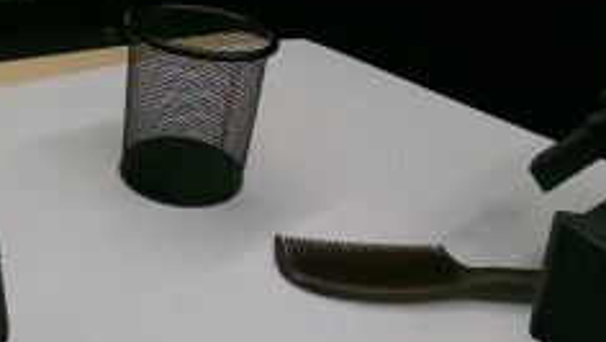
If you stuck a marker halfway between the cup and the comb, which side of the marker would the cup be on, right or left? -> left
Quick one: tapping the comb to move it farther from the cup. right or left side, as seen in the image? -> left
